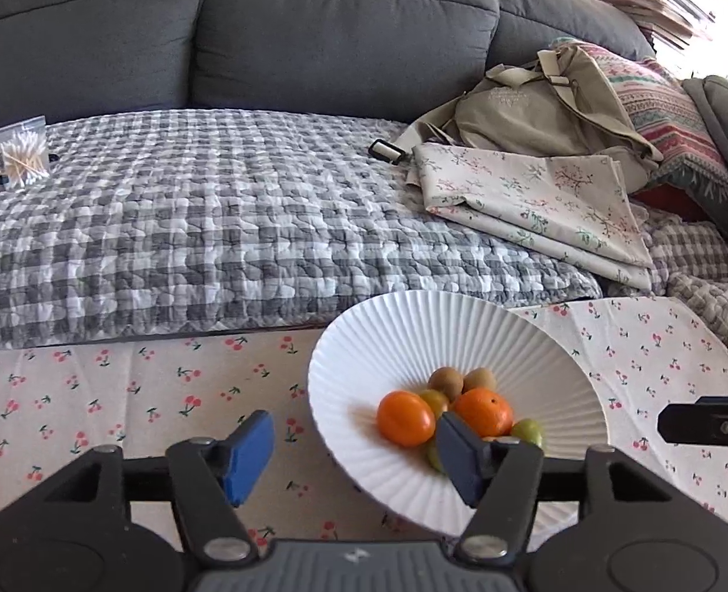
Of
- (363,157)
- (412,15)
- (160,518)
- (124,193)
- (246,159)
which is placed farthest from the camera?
(412,15)

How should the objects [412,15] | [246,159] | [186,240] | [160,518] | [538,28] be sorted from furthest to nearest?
[538,28] > [412,15] > [246,159] > [186,240] > [160,518]

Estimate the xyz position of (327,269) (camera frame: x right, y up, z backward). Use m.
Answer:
(-0.031, 0.023, -0.378)

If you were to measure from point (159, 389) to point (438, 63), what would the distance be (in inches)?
29.45

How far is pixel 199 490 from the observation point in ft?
0.246

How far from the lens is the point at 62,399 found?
0.269m

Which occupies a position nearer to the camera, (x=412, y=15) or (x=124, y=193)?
(x=124, y=193)

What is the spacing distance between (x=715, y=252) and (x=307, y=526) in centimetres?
71.7

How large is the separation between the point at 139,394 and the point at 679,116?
0.856 meters

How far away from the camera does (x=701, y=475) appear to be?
0.276m

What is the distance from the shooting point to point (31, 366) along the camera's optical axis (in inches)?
11.20

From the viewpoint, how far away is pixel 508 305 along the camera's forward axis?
40.9 centimetres

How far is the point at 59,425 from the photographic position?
0.252 meters

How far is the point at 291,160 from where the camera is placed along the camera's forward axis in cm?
52.0

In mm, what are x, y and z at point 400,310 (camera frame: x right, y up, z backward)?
(29, -11, -348)

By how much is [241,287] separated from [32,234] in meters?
0.218

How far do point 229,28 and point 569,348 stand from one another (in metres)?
0.769

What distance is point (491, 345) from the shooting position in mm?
348

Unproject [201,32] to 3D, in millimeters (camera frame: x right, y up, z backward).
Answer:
(-308, 512, -692)

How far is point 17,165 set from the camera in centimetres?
39.3

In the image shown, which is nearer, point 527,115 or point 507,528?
point 507,528

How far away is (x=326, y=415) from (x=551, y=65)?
0.756m

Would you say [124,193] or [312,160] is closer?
[124,193]
